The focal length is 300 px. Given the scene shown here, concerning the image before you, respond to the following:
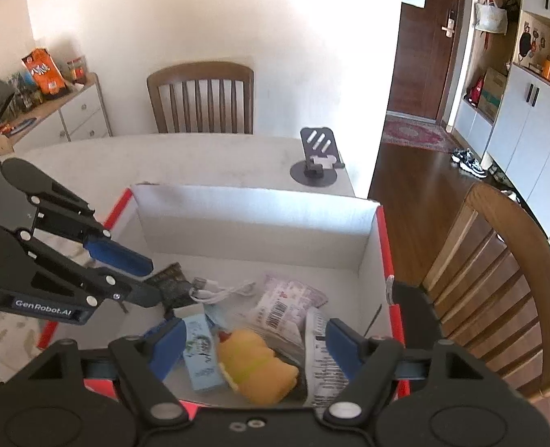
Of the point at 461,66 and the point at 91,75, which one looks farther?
the point at 461,66

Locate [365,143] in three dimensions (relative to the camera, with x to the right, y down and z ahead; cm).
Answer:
(41.6, -37.2, 131.9)

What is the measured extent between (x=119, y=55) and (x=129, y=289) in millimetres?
1311

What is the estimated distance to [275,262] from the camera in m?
0.378

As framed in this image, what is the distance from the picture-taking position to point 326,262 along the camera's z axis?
14.48 inches

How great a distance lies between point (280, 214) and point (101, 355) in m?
0.262

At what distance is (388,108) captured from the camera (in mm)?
2658

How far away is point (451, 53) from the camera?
2.186 metres

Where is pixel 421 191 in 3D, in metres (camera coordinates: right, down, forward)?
(0.948, -0.221, 1.809)

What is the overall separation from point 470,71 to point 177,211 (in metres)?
2.929

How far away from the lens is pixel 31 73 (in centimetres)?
87.7

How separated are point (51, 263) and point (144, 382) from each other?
0.394ft

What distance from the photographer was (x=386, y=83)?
3.659ft

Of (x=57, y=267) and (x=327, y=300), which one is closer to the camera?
(x=57, y=267)

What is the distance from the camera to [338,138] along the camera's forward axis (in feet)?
4.327

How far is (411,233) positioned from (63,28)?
202.7 cm

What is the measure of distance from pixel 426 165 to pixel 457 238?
167.9 centimetres

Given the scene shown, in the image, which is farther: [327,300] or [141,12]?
[141,12]

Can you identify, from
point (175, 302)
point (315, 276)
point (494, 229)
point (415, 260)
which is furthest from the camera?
point (415, 260)

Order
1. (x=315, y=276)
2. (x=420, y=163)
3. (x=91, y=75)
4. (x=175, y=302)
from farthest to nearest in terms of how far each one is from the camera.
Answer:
(x=420, y=163) > (x=91, y=75) > (x=315, y=276) > (x=175, y=302)

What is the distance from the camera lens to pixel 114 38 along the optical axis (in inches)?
39.33

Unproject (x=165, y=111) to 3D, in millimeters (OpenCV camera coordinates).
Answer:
(-473, -503, 1219)

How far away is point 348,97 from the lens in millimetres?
1183
